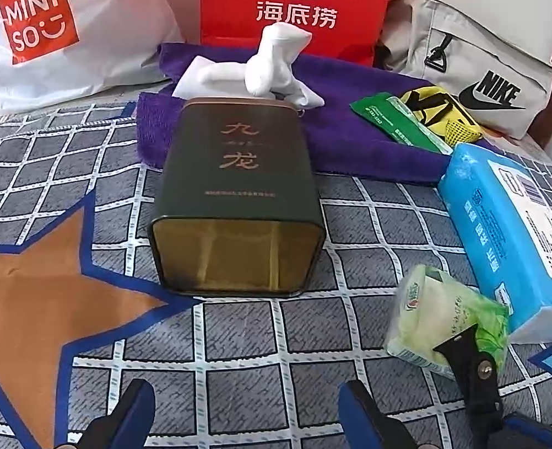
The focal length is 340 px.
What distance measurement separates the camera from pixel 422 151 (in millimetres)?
265

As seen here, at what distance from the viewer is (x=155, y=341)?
0.518 feet

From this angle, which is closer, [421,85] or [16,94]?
[16,94]

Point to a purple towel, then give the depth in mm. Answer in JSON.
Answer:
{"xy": [362, 147], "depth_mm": 257}

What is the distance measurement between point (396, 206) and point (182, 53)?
285mm

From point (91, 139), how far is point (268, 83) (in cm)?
16.9

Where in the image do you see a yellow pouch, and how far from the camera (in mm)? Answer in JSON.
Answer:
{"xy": [444, 114], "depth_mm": 358}

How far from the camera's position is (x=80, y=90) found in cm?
31.9

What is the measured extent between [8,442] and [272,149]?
209mm

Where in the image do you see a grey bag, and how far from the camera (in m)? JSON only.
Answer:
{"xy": [472, 75], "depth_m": 0.402}

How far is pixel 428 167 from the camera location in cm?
27.3

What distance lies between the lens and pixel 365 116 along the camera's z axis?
1.136 feet

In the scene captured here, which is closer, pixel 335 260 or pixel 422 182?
pixel 335 260

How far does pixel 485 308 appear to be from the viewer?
17.4 centimetres

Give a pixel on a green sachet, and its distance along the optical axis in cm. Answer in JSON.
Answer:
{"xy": [395, 123], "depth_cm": 33.5}

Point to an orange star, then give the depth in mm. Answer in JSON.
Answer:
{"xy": [31, 311], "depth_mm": 155}

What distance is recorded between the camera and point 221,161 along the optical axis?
0.166 meters

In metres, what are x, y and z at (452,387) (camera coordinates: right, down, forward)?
(0.106, 0.088, 0.161)

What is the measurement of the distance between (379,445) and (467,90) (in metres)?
0.506

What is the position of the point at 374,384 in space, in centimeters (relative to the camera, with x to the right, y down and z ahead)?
(5.4, 8.1, 15.9)

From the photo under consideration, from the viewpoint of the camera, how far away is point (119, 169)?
9.74 inches

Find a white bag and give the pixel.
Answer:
(59,14)

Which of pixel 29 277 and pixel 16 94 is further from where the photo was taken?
pixel 16 94
